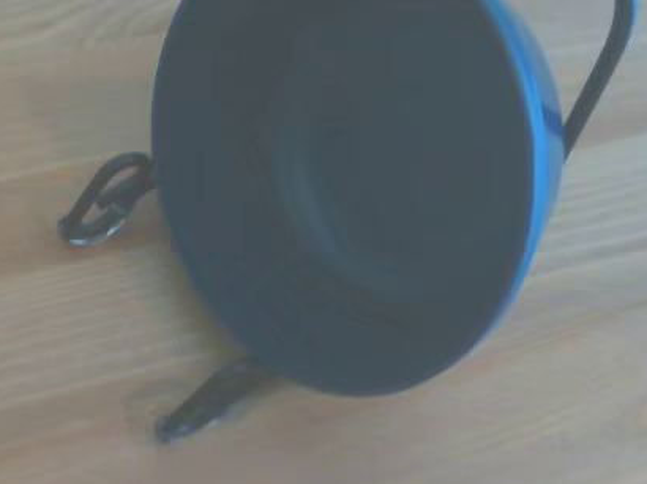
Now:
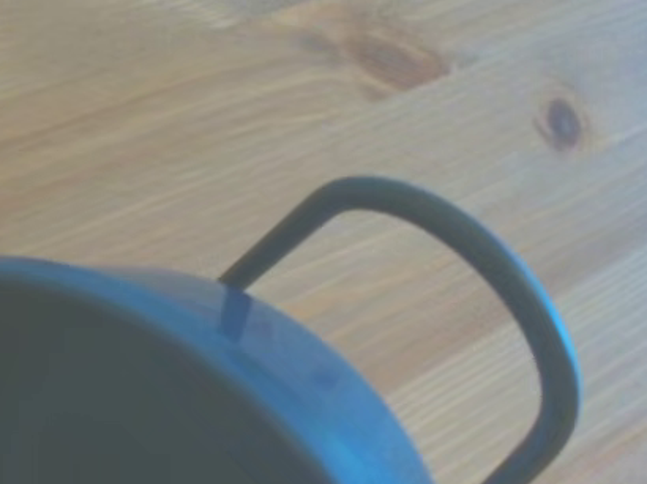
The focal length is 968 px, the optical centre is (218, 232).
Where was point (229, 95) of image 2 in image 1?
out of view
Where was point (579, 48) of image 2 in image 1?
out of view
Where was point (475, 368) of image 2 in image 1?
[646, 146]
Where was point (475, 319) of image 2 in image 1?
out of view
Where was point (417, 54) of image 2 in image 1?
out of view
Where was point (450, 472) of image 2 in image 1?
[606, 207]
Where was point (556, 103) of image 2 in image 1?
out of view
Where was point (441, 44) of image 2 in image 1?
out of view
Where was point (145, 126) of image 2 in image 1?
out of view
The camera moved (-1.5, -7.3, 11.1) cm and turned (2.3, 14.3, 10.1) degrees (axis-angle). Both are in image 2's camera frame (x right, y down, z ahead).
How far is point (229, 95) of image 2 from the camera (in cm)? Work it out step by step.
In image 1: out of view, so can't triangulate
Depth ≈ 29.4 cm
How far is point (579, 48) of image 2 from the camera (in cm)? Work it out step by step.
In image 1: out of view, so can't triangulate
Depth ≈ 34.1 cm
